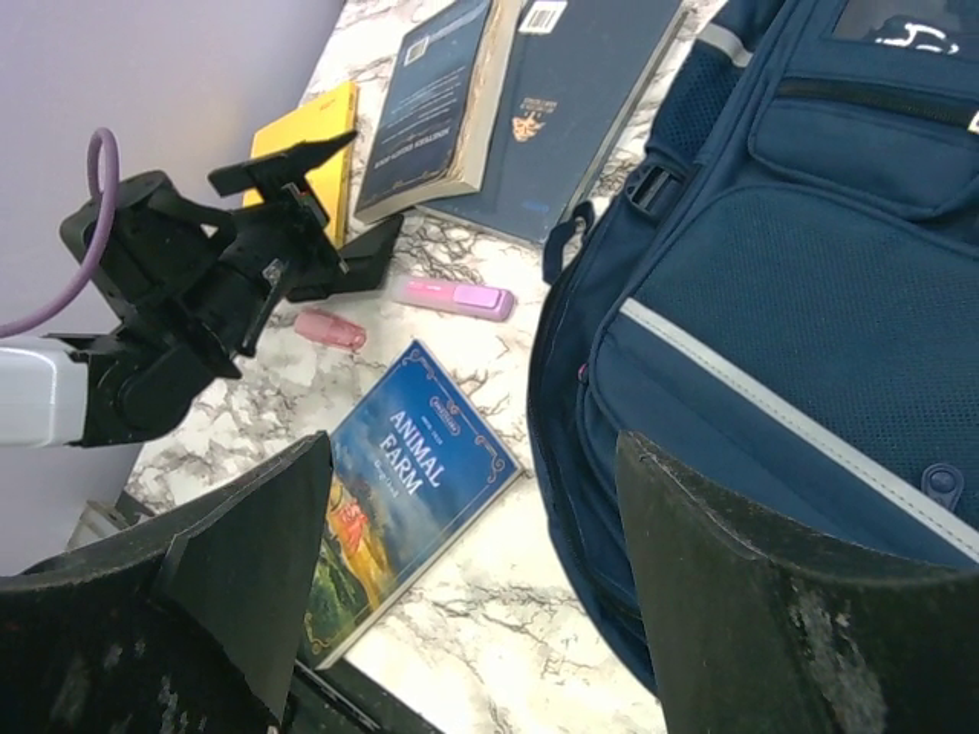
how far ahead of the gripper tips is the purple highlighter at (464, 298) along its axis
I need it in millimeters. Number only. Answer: 254
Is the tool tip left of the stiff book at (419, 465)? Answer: no
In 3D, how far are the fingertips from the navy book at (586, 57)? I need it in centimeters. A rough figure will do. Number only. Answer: 42
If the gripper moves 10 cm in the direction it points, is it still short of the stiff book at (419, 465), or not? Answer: yes
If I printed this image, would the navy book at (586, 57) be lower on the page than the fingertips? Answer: no
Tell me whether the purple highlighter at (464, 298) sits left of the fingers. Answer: yes
